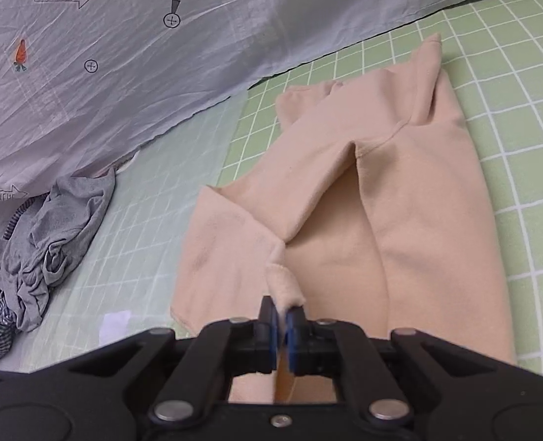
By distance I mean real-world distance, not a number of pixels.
[request] dist the spot at [81, 197] to the spot at [195, 189]? No need to be exact. Say it as you would aloud.
[reply] Thirty-five centimetres.
[request] what's the gap in depth from the spot at [193, 28] to the spot at [81, 197]
No need to be exact. Say it as you would aloud.
[reply] Sixteen centimetres.
[request] How far away from the viewer does the spot at [404, 413] sit? No need to be exact. Say it as you would aloud.
[reply] Five centimetres.
[request] In this picture, how far from the camera is the spot at [69, 273]? No need to be exact. Say it as you would aloud.
[reply] Fifty-six centimetres.
[request] Can you tell how far the spot at [489, 242] is from the camera? No need to be exact. Say it as you would aloud.
[reply] Eighteen centimetres.
[request] Estimate depth: the spot at [209, 164]. No need to be exact. Say it as you would aloud.
[reply] Forty-seven centimetres.
